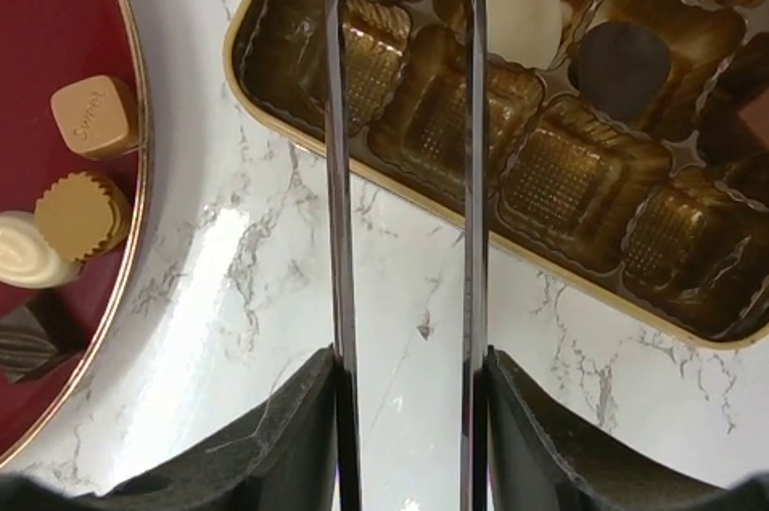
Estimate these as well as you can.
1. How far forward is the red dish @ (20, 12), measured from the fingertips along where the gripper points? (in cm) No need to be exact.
14cm
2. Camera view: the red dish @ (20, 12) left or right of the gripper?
left
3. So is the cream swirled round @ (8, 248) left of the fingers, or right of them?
left
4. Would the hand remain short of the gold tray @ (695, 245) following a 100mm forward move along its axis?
no
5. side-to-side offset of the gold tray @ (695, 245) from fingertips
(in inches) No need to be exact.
right 4in
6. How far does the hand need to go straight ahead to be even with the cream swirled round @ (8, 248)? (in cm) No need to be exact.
7cm
